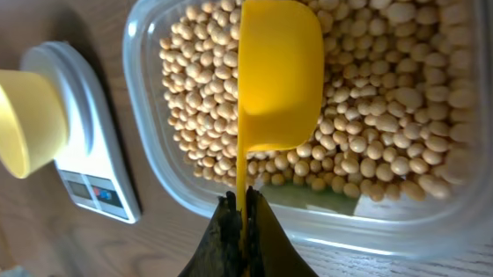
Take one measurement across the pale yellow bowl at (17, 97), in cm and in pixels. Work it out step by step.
Real span: about 10.0 cm
Opposite edges: (3, 71), (44, 164)
Span in pixels = sqrt((44 - 3)^2 + (164 - 71)^2) = 102 px
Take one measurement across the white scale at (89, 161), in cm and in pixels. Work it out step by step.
Real span: about 21.8 cm
Opposite edges: (48, 42), (110, 216)
Span in pixels = sqrt((110 - 48)^2 + (216 - 42)^2) = 185 px
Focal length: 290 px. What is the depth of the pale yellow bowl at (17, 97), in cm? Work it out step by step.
Depth = focal length * real span / span in pixels = 290 * 10.0 / 102 = 28.4 cm
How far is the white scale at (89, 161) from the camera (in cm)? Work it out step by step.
Depth = focal length * real span / span in pixels = 290 * 21.8 / 185 = 34.2 cm
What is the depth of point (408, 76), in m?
0.105
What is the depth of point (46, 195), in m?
0.541
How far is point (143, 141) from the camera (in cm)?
16.3
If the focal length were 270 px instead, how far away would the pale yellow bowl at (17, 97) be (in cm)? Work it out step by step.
Depth = focal length * real span / span in pixels = 270 * 10.0 / 102 = 26.5 cm
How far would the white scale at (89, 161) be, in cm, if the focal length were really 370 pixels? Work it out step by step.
Depth = focal length * real span / span in pixels = 370 * 21.8 / 185 = 43.6 cm
